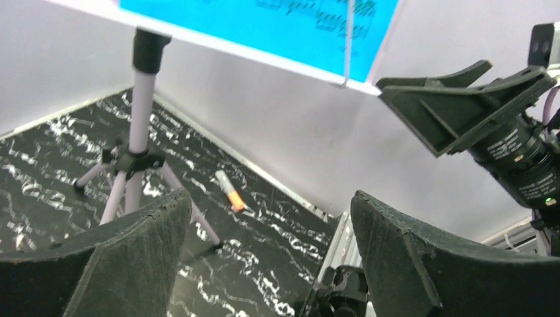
<question>Which is nearest the camera out of pixel [517, 228] and pixel [488, 31]?</question>
<answer>Pixel [488, 31], by the look of it.</answer>
<question>Which is nearest the camera out of pixel [310, 232] and pixel [447, 163]?</question>
<answer>Pixel [447, 163], by the look of it.</answer>
<question>Which is nearest the camera out of pixel [136, 223] and pixel [289, 46]?</question>
<answer>Pixel [136, 223], by the look of it.</answer>
<question>In this picture, how far from the camera is pixel [419, 237]?</question>
<answer>Roughly 83 millimetres.</answer>
<question>Can you estimate how far pixel [310, 232] is from pixel [419, 237]?</question>
<answer>Just about 671 millimetres.</answer>
